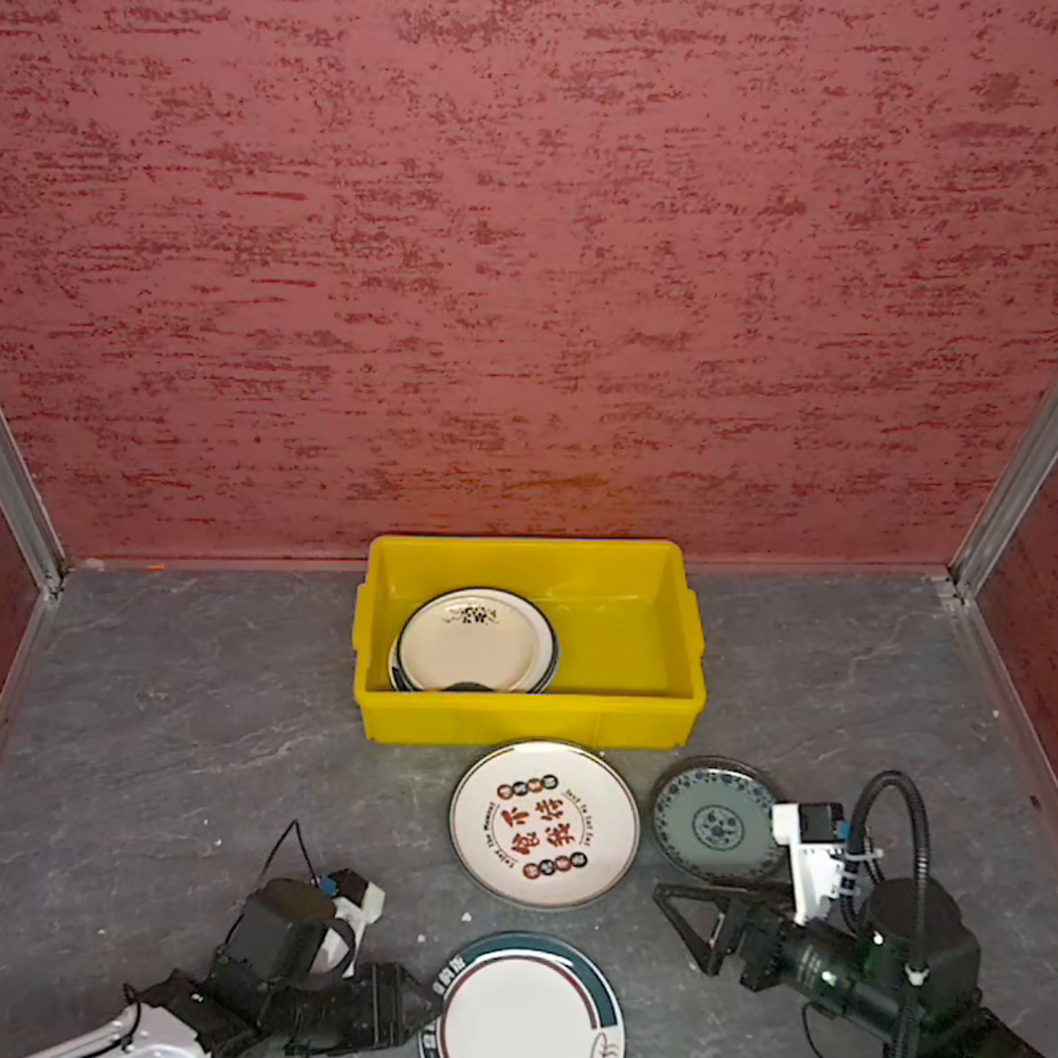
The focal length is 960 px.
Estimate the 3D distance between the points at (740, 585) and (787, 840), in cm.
56.5
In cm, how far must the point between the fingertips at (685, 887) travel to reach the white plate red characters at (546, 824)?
22.1
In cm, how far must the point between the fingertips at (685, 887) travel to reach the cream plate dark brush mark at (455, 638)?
42.1
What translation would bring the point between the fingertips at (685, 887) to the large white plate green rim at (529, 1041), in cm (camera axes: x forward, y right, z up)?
4.8, -12.8, -14.8
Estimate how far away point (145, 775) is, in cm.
104.1
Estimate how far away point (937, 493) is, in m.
1.204
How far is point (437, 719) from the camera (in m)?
1.061
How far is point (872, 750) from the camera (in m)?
1.076
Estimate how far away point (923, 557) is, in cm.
128.9
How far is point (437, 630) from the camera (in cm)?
111.8
